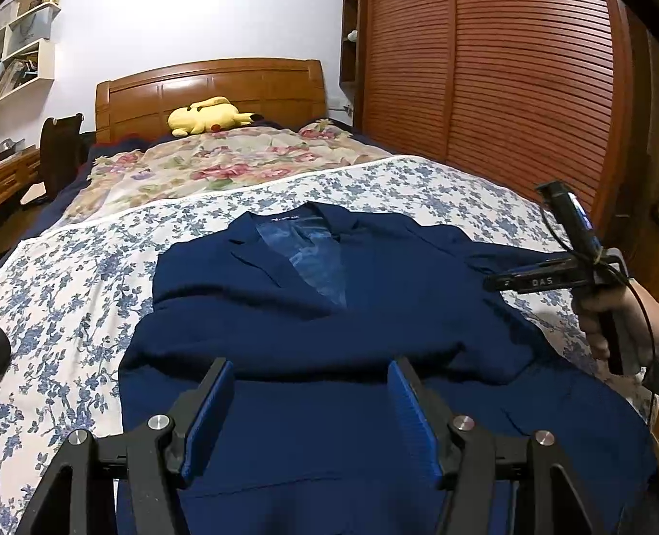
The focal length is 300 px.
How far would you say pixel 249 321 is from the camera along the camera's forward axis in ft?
0.934

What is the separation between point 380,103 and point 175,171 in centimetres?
102.9

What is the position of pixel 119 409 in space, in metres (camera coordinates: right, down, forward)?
(-0.186, 0.123, 0.192)

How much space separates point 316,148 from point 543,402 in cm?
110.3

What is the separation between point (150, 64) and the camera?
1163 mm

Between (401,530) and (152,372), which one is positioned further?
(152,372)

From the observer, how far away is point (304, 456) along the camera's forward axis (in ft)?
0.574

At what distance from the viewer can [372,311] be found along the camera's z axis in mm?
328

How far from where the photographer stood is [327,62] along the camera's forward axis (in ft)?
5.248

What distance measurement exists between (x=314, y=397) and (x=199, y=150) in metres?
1.227

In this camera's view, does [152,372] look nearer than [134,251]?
Yes

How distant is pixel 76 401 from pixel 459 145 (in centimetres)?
120.5

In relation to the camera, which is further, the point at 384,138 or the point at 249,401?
the point at 384,138

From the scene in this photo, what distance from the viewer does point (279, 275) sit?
1.245 ft

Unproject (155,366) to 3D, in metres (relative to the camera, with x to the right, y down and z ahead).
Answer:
(-0.160, 0.089, 0.228)

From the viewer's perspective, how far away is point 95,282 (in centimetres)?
34.1

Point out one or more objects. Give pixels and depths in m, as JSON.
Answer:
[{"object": "floral sheet", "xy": [78, 280], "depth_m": 0.342}]

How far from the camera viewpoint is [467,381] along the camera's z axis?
0.249 m
